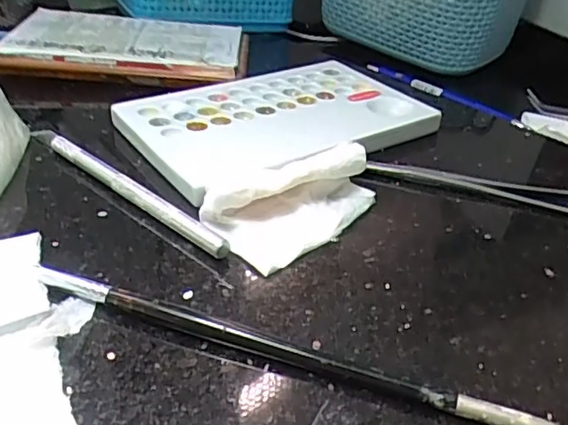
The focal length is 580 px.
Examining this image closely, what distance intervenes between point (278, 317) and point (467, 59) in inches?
12.93

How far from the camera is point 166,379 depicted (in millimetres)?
171

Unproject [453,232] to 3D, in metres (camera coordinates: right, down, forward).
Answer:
(0.071, 0.009, 0.241)

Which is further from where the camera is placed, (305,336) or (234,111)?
(234,111)

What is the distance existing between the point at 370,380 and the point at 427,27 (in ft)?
1.101

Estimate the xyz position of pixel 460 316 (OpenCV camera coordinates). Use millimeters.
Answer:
(61, 36, 200)

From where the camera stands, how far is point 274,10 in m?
0.465

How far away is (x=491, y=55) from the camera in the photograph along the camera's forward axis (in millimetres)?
461

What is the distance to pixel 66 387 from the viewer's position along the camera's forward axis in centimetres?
16.5

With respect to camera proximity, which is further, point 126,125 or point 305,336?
point 126,125

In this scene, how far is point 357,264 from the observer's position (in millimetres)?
219

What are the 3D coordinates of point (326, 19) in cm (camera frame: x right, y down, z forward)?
(3.8, -17.1, 51.2)

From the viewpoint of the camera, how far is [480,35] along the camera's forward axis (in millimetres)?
433

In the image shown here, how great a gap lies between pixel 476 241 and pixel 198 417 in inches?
5.35

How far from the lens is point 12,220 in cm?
23.3

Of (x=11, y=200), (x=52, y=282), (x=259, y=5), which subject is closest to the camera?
(x=52, y=282)

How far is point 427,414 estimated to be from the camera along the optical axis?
165 mm

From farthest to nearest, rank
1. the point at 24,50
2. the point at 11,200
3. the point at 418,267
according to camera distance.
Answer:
1. the point at 24,50
2. the point at 11,200
3. the point at 418,267

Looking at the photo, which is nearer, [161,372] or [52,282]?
[161,372]

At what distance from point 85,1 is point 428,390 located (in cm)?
50.8

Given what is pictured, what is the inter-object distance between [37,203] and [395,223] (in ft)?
0.495

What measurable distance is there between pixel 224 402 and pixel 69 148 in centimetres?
15.8

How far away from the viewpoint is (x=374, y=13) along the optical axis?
465mm
